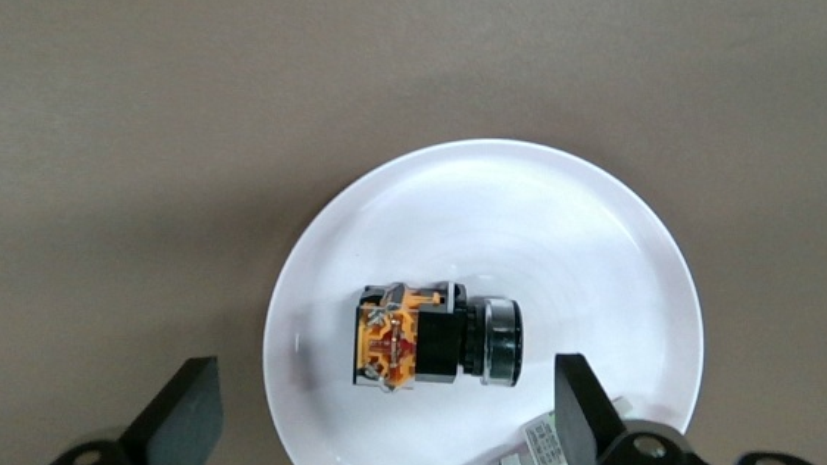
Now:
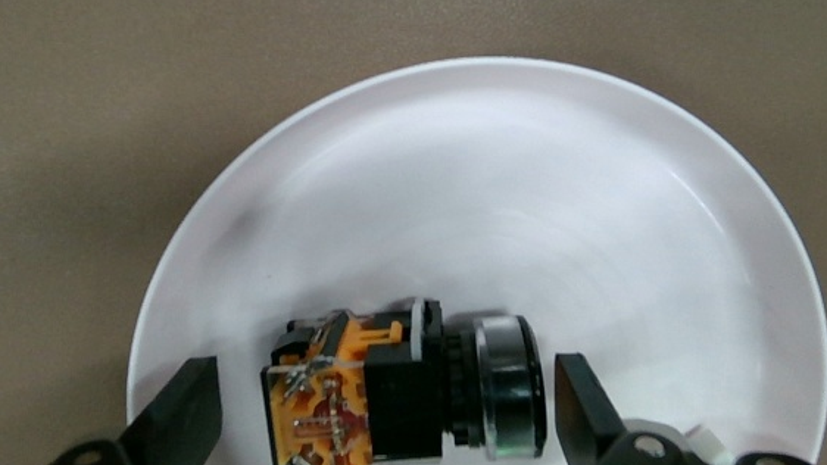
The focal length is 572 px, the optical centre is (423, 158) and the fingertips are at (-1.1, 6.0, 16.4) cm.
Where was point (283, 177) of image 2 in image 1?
[374, 196]
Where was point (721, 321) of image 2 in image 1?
[641, 326]
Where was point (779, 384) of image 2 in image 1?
[673, 371]
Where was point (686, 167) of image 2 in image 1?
[630, 224]
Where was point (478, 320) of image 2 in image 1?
[488, 299]
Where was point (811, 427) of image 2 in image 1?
[689, 401]
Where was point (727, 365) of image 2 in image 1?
[642, 354]
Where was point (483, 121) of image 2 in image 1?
[505, 177]
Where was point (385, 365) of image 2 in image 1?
[432, 313]
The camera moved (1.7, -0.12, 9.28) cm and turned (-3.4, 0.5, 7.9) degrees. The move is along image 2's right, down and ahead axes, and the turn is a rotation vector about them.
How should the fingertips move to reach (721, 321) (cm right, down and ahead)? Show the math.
In image 1: (641, 326)
Lens distortion: small
Without the rotation = (641, 326) rotated by (3.4, -0.5, -7.9) degrees = (651, 259)
Shift in x = 651 − 721 = -70 px
Pixels from centre = 651 − 423 = 228 px
Depth = (focal length × move right − pixels from centre × move ahead) / shift = (572 × 1.7 − 228 × 9.28) / (-70) = (972.4 − 2115.84) / (-70) = -1143.44 / (-70) = 16.3 cm
Right of the camera = (x − centre x) × depth / focal length = (721 − 423) × 16.3 / 572 = 8.5 cm
Down from the camera = (y − centre y) × depth / focal length = (321 − 158) × 16.3 / 572 = 4.6 cm
From the fingertips = (right, down, depth) − fingertips = (8.5, 4.6, 16.3) − (-1.1, 6.0, 16.4) = (9.6, -1.4, -0.1) cm
If I closed now, would that point be between the fingertips? no
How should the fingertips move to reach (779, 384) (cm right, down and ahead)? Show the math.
In image 1: (673, 371)
Lens distortion: small
Without the rotation = (673, 371) rotated by (3.4, -0.5, -7.9) degrees = (687, 298)
Shift in x = 687 − 779 = -92 px
Pixels from centre = 687 − 423 = 264 px
Depth = (focal length × move right − pixels from centre × move ahead) / shift = (572 × 1.7 − 264 × 9.28) / (-92) = (972.4 − 2449.92) / (-92) = -1477.52 / (-92) = 16.1 cm
Right of the camera ≈ 10.1 cm
Down from the camera ≈ 6.5 cm
From the fingertips = (right, down, depth) − fingertips = (10.1, 6.5, 16.1) − (-1.1, 6.0, 16.4) = (11.2, 0.5, -0.3) cm
If I closed now, would that point be between the fingertips? no
